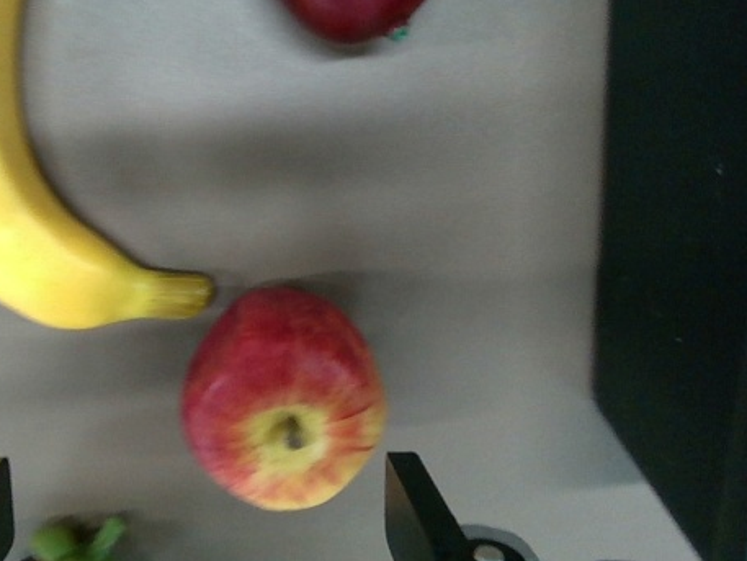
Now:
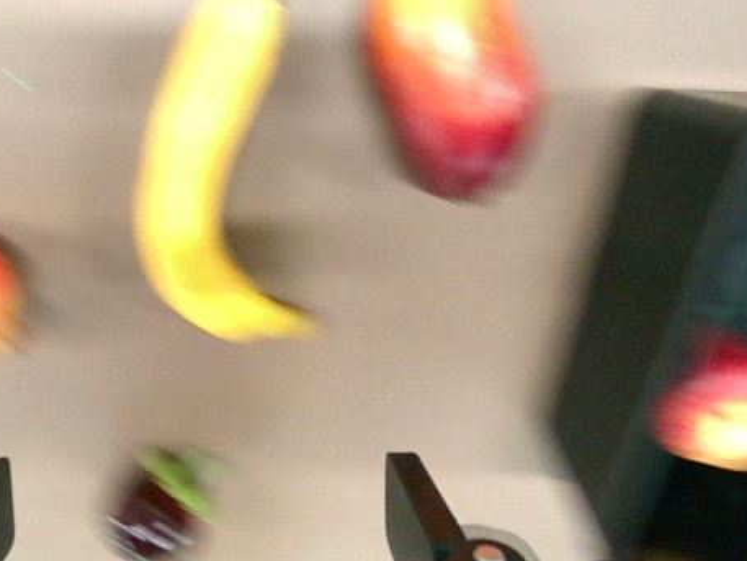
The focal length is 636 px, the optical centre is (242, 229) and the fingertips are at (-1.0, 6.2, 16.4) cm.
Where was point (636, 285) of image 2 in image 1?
[676, 126]
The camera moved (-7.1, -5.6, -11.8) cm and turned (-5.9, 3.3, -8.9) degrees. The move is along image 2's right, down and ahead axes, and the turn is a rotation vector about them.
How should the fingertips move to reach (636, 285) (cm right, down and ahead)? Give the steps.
Match in image 1: (676, 126)
Lens distortion: small
With the camera's turn undone = (676, 126) rotated by (5.9, -3.3, 8.9) degrees = (646, 128)
Disparity in y = 128 - 285 = -157 px
Pixels from centre = 128 - 229 = -101 px
Depth = (focal length * move down - pixels from centre * move ahead) / disparity = (636 * (-5.6) - (-101) * (-11.8)) / (-157) = (-3561.6 - 1191.8) / (-157) = -4753.4 / (-157) = 30.3 cm
Right of the camera: about 19.0 cm
Down from the camera: about 2.7 cm
Offset = (right, down, depth) - fingertips = (19.0, 2.7, 30.3) - (-1.0, 6.2, 16.4) = (20.0, -3.5, 13.9) cm
Is that point where the fingertips would close? no
